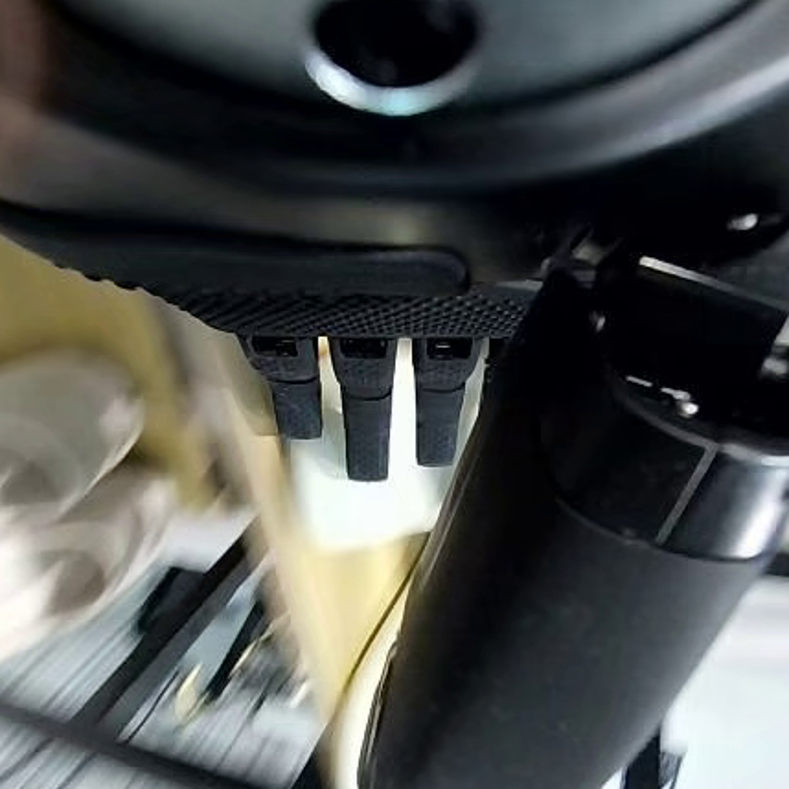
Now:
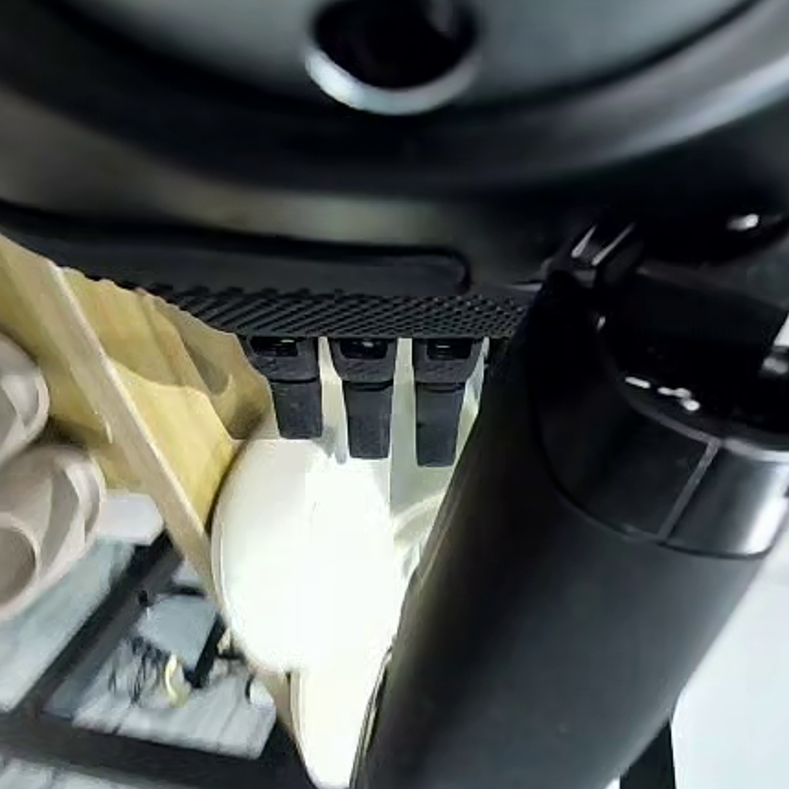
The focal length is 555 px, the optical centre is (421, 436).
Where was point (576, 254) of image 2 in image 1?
on the gripper
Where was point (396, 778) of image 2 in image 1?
on the gripper
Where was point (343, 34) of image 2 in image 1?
on the gripper
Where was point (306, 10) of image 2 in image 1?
on the gripper
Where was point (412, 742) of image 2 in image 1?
on the gripper
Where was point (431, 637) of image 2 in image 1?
on the gripper
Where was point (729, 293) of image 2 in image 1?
on the gripper
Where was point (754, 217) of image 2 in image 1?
on the gripper
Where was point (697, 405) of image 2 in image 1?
on the gripper
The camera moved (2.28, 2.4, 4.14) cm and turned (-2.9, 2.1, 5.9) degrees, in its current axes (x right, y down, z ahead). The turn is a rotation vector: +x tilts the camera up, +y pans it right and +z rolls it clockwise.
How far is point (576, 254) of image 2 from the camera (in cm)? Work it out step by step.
Match in image 1: it moves with the camera, so can't triangulate
Depth by eye ≈ 5.9 cm
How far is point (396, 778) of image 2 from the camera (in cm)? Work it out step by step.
Match in image 1: it moves with the camera, so can't triangulate
Depth by eye ≈ 8.8 cm
